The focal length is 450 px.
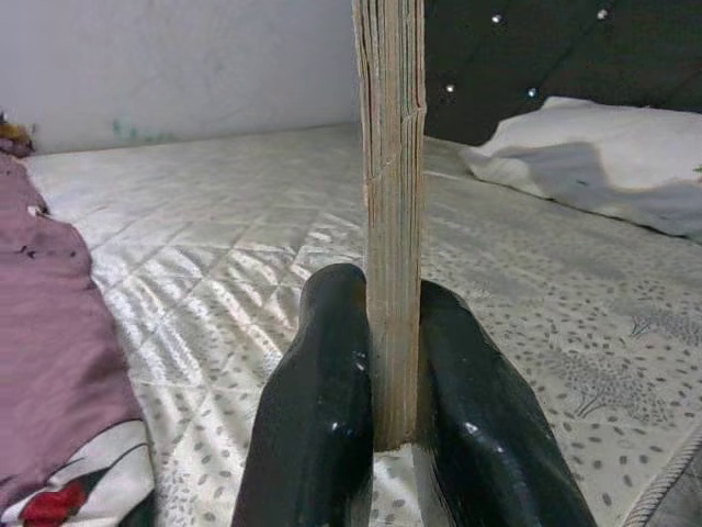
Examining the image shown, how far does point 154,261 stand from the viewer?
61.5cm

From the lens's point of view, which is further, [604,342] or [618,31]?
[618,31]

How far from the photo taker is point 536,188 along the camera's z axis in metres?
0.951

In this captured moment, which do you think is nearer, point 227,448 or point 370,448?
point 370,448

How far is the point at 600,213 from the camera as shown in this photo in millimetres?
865

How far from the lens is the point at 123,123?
4.063 ft

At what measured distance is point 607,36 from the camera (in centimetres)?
104.3

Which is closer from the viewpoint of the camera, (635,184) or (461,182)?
(635,184)

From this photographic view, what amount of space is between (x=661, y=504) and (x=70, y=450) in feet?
1.326

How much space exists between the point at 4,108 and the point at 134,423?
1122mm

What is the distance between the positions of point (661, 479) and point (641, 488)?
0.072ft

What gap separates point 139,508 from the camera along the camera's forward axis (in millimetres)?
282

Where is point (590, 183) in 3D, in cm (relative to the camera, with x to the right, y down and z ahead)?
(45.3, -15.5, 86.2)

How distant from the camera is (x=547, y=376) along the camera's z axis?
422 mm

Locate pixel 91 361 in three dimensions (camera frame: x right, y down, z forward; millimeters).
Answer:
(-223, 82, 375)

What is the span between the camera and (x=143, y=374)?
41.1 centimetres

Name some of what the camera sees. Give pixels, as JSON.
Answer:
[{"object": "dark tufted headboard", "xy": [527, 56]}]
